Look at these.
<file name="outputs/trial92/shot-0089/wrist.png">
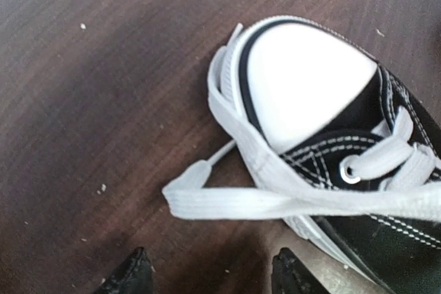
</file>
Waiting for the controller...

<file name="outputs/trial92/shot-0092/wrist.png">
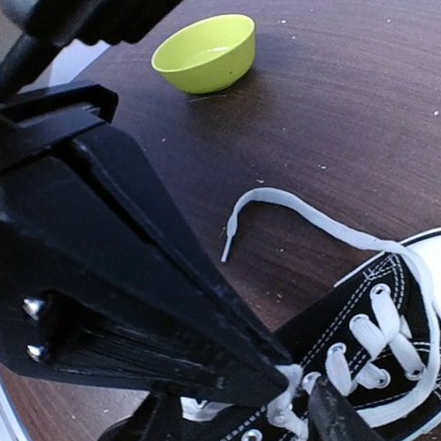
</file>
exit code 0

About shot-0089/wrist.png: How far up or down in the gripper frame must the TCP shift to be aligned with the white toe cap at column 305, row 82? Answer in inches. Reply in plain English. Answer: Viewed through the wrist-mounted camera, the white toe cap at column 305, row 82 is displaced vertically from the gripper's boresight by 2.5 inches up.
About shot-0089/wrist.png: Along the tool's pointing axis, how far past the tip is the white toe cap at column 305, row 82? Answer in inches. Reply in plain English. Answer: The axial distance from the jaws to the white toe cap at column 305, row 82 is 1.1 inches.
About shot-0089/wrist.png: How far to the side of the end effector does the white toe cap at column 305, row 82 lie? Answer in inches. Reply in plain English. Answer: The sideways correction needed to align the end effector with the white toe cap at column 305, row 82 is 1.4 inches right.
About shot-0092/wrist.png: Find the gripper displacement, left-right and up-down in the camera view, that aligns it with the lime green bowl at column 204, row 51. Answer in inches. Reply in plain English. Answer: The lateral and vertical move bringing the gripper in line with the lime green bowl at column 204, row 51 is 1.7 inches left and 5.4 inches up.
